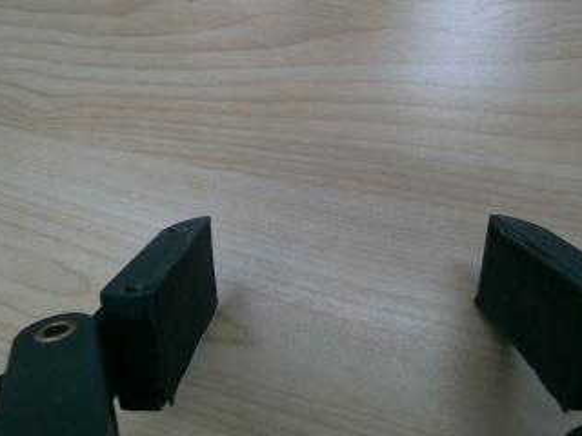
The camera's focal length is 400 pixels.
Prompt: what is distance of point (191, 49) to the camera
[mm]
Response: Around 168 mm.

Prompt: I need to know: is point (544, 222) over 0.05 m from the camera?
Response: Yes.

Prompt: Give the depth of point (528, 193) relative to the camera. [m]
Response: Point (528, 193) sits about 0.117 m away.

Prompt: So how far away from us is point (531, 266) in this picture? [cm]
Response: About 7.0 cm.

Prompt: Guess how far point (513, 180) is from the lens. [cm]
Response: 12.0 cm from the camera.

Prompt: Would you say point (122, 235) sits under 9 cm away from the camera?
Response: No.

